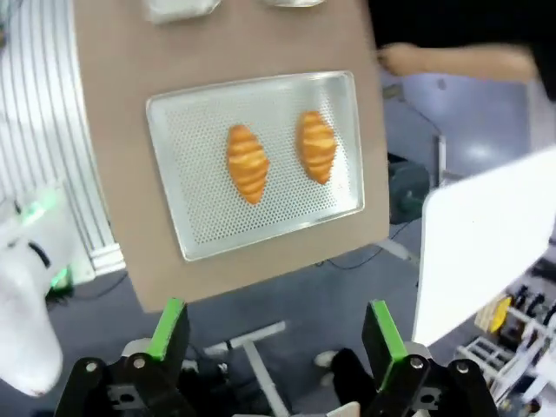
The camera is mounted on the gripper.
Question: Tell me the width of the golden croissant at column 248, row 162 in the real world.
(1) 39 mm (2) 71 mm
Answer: (2)

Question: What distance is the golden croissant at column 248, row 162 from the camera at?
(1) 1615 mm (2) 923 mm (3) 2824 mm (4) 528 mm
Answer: (4)

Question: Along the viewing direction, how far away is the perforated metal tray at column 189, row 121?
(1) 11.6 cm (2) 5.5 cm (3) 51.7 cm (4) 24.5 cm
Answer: (3)

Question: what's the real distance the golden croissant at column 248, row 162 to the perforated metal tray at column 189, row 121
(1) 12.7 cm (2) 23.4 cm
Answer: (1)

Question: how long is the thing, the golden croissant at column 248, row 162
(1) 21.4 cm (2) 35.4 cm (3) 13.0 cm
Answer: (3)

